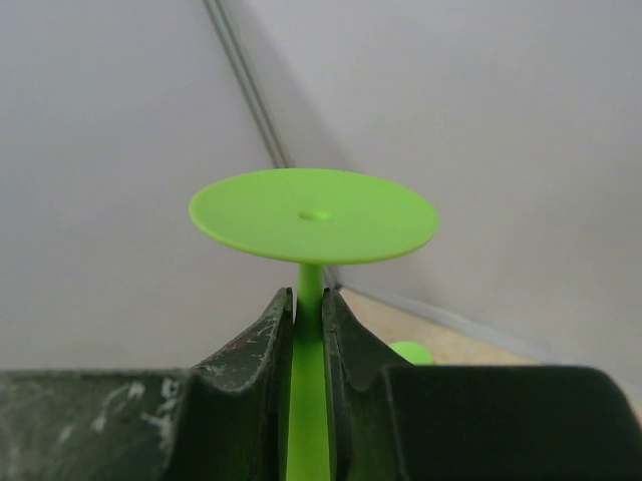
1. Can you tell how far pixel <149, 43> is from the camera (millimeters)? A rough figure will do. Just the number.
690
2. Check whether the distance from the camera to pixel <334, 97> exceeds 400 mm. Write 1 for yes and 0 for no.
1
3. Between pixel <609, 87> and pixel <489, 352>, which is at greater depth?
pixel <489, 352>
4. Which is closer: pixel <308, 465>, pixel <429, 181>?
pixel <308, 465>
